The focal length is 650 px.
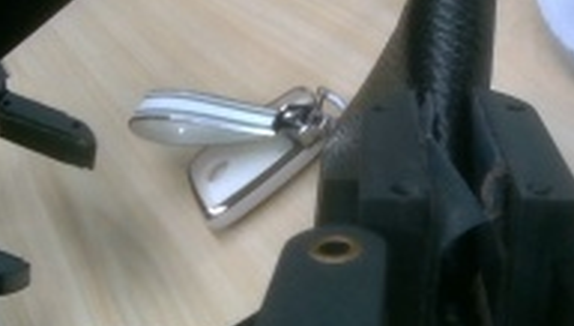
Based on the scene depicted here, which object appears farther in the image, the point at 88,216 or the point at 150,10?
the point at 150,10

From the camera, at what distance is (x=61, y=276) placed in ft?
1.080

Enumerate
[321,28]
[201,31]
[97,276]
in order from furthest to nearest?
[201,31] → [321,28] → [97,276]

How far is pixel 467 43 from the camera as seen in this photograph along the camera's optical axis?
143mm

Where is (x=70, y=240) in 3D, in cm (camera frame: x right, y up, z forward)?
(-10.4, -3.7, 34.2)

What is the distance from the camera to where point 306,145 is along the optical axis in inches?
10.85

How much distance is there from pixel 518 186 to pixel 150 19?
39.7 centimetres

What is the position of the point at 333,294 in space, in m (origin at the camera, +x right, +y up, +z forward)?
(0.005, -0.013, 0.064)

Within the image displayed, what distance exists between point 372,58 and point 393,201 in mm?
238

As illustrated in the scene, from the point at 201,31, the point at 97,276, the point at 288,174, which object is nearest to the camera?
the point at 288,174

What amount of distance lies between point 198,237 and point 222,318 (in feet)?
0.149

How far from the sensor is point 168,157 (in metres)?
0.342

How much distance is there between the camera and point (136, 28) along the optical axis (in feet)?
1.462

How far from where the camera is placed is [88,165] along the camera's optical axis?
0.968 ft

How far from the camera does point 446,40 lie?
5.60 inches

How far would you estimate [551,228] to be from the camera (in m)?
0.074

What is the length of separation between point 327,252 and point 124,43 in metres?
0.395

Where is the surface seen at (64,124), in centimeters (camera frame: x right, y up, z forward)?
(-8.9, 1.7, 27.8)

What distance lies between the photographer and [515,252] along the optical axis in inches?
2.98

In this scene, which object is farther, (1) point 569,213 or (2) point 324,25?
(2) point 324,25

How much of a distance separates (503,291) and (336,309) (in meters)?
0.026

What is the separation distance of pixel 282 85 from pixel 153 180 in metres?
0.079

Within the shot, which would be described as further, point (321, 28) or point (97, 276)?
point (321, 28)
